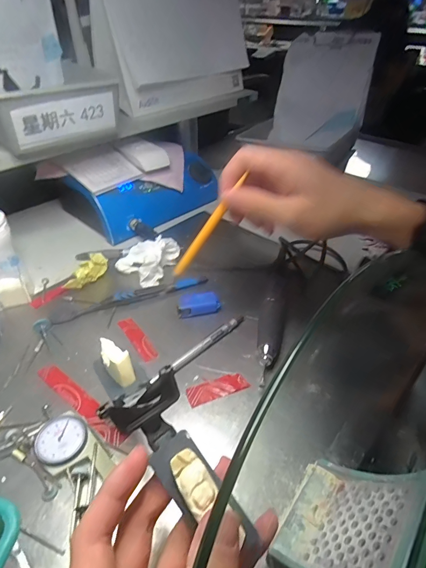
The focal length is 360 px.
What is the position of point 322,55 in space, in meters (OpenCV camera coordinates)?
(0.200, -0.415, 0.657)

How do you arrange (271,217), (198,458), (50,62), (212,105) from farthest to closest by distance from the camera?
(212,105), (50,62), (271,217), (198,458)

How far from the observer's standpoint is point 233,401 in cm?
31.3

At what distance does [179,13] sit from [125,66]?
0.262m

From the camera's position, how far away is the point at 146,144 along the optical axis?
0.554 metres

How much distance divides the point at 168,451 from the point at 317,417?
15.9 centimetres

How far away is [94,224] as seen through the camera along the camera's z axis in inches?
21.72

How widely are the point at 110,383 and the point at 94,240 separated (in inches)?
13.92

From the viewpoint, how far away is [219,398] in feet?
1.028

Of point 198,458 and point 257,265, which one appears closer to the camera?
point 198,458

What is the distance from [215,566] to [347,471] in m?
0.131

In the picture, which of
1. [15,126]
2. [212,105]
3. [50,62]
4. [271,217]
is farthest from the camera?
[212,105]

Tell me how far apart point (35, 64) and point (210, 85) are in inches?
11.77

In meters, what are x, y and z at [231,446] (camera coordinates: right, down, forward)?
(0.015, 0.131, 0.292)

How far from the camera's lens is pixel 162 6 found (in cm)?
66.6

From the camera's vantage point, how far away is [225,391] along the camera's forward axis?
0.317m

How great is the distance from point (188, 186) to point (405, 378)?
0.399 metres

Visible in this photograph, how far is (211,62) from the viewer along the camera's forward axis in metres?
0.693

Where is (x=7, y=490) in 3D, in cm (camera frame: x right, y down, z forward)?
(-14.5, 14.6, 25.4)

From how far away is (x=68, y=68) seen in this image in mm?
539

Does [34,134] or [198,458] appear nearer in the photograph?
[198,458]

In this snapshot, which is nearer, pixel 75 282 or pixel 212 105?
pixel 75 282

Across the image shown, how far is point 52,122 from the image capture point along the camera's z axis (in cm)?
40.2
